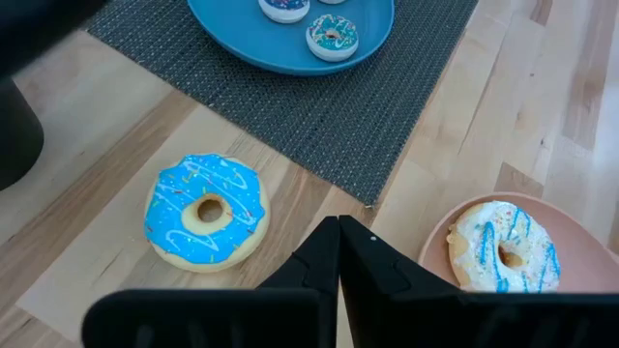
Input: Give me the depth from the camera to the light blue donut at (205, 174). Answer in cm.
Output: 21.9
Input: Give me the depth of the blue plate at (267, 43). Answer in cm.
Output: 30.1
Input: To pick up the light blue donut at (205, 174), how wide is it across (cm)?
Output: 7.3
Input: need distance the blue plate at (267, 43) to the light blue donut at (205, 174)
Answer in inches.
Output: 6.1
